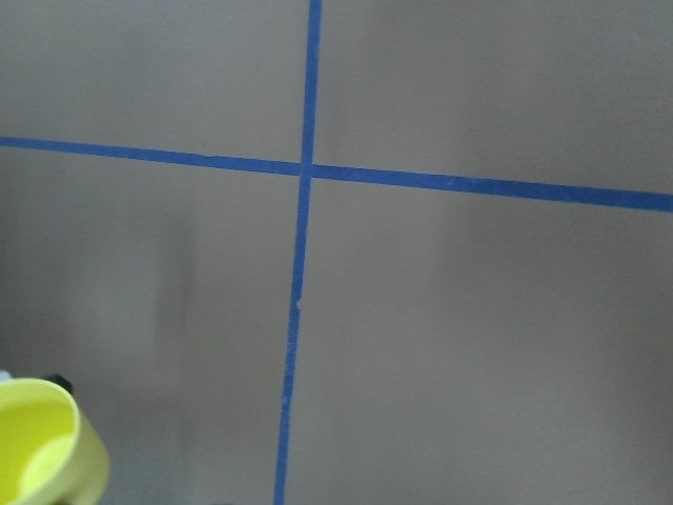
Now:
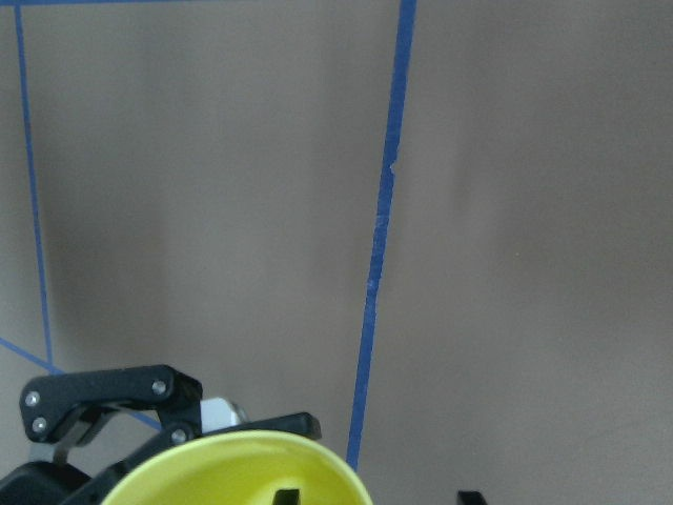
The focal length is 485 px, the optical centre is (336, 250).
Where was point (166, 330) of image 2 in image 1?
[107, 436]
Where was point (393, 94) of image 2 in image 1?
[296, 248]
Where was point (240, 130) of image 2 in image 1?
[176, 266]
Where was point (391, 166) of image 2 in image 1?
[297, 303]
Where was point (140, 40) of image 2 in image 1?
[96, 186]
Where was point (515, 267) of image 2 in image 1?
[392, 390]
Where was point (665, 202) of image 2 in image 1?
[493, 345]
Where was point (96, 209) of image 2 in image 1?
[49, 323]
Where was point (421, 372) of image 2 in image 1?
[325, 478]
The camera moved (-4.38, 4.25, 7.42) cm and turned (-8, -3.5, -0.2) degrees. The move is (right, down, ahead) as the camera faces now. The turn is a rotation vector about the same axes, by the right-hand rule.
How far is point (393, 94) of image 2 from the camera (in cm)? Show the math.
In image 1: (296, 248)
Lens distortion: small
Corrected for the turn = (296, 248) rotated by (8, 3.5, 0.2) degrees = (326, 180)
Shift in y = 180 − 94 = 86 px
Pixels from centre = 180 − 250 = -70 px
Depth = (focal length × move down − pixels from centre × move ahead) ÷ shift = (485 × 4.25 − (-70) × 7.42) ÷ 86 = (2061.25 − (-519.4)) ÷ 86 = 2580.65 ÷ 86 = 30.0 cm
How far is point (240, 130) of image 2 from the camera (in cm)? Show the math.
In image 1: (176, 266)
Lens distortion: small
Corrected for the turn = (176, 266) rotated by (8, 3.5, 0.2) degrees = (208, 198)
Shift in y = 198 − 130 = 68 px
Pixels from centre = 198 − 250 = -52 px
Depth = (focal length × move down − pixels from centre × move ahead) ÷ shift = (485 × 4.25 − (-52) × 7.42) ÷ 68 = (2061.25 − (-385.84)) ÷ 68 = 2447.09 ÷ 68 = 36.0 cm
